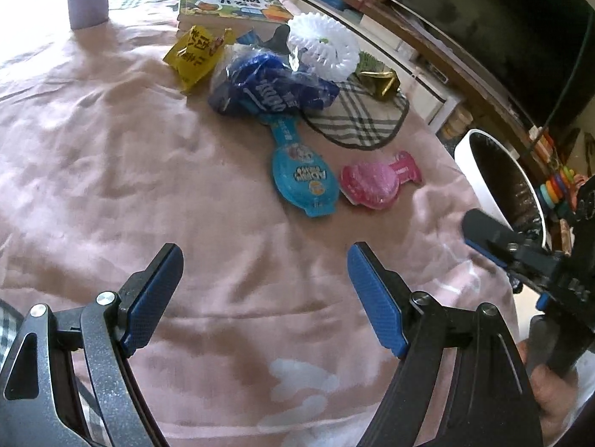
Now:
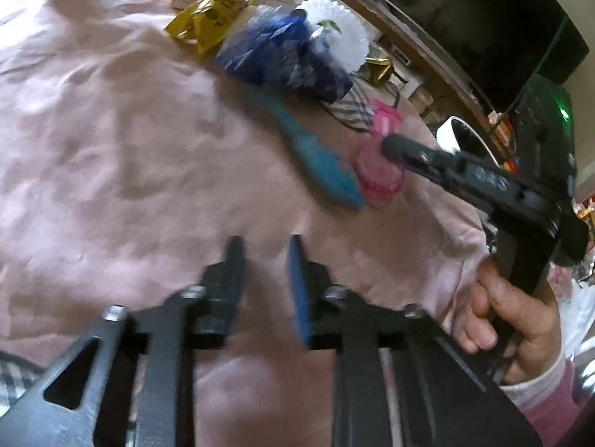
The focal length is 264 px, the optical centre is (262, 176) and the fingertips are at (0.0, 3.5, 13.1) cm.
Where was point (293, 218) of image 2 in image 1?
[247, 224]
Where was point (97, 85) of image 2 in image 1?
[99, 108]
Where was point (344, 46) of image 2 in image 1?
[338, 59]
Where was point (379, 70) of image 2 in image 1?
[382, 84]
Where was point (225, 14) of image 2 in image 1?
[201, 54]
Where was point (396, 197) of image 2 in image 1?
[382, 212]
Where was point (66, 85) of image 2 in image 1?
[76, 108]
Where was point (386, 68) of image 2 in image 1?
[390, 81]
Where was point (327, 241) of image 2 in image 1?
[284, 246]
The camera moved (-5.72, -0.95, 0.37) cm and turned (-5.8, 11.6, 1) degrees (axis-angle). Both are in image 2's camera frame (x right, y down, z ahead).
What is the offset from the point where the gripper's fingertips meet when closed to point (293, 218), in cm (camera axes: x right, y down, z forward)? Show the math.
Same point in image 1: (247, 224)
Lens distortion: small
With the camera's turn undone = (247, 224) rotated by (5.8, -11.6, -1) degrees = (193, 199)
Disparity in x = 193 - 293 = -100 px
Pixels from centre = 193 - 262 = -69 px
Depth = (focal length * move right - pixels from centre * move ahead) / disparity = (264 * (-5.72) - (-69) * 0.37) / (-100) = (-1510.08 - (-25.53)) / (-100) = -1484.55 / (-100) = 14.8 cm
Right of the camera = (x - centre x) * depth / focal length = (293 - 262) * 14.8 / 264 = 1.7 cm
Down from the camera = (y - centre y) * depth / focal length = (218 - 176) * 14.8 / 264 = 2.4 cm
Offset = (right, down, depth) - fingertips = (1.7, 2.4, 14.8) - (0.0, 3.5, 13.1) = (1.7, -1.1, 1.7) cm
Between the fingers? no
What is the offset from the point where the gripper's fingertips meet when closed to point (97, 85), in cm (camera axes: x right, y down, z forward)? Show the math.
Same point in image 1: (99, 108)
Lens distortion: too large to triangulate
Depth by eye ~ 13.7 cm
Right of the camera ~ -10.6 cm
Down from the camera ~ -5.9 cm
Offset = (right, down, depth) - fingertips = (-10.6, -5.9, 13.7) - (0.0, 3.5, 13.1) = (-10.6, -9.4, 0.6) cm
Between the fingers? no
